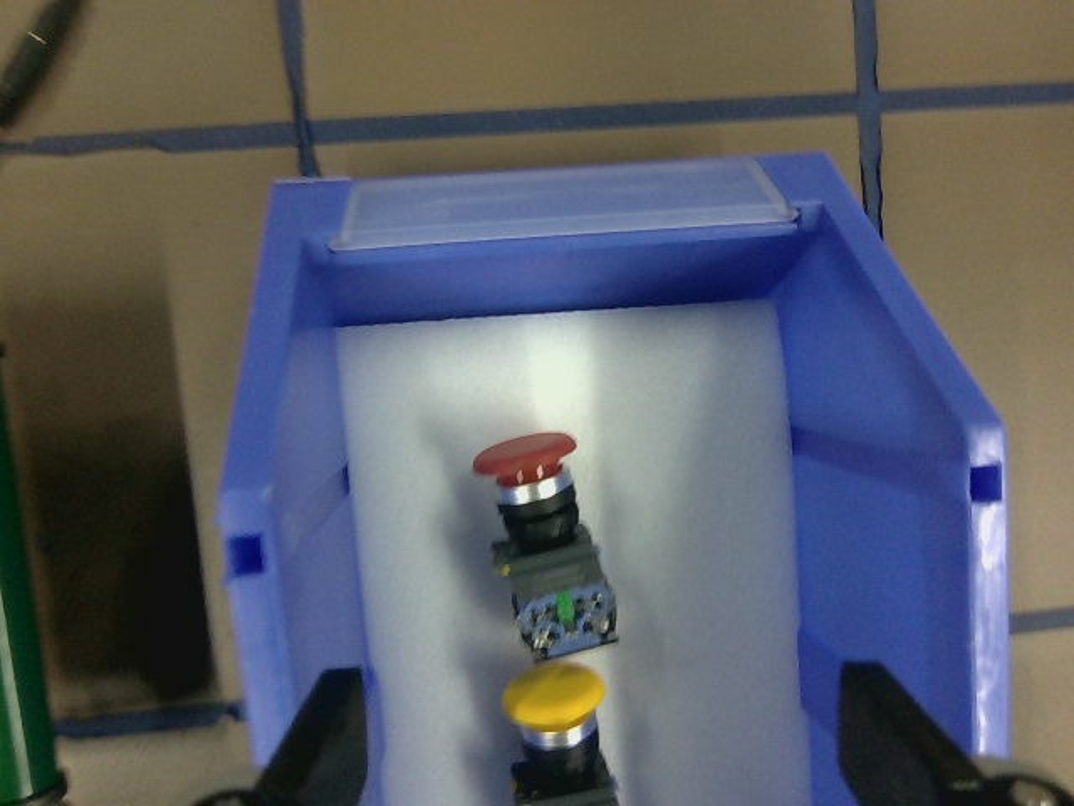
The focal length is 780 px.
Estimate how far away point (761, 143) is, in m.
0.328
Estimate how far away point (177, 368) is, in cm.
31.5
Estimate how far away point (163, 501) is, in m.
0.319
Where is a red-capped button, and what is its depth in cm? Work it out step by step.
Location: (524, 460)
Edges: (476, 471), (574, 449)
Span in the image = sqrt((574 - 476)^2 + (471 - 449)^2) = 100 px
True span: about 3.5 cm
Depth = focal length * true span / span in the image = 780 * 3.5 / 100 = 27.3 cm
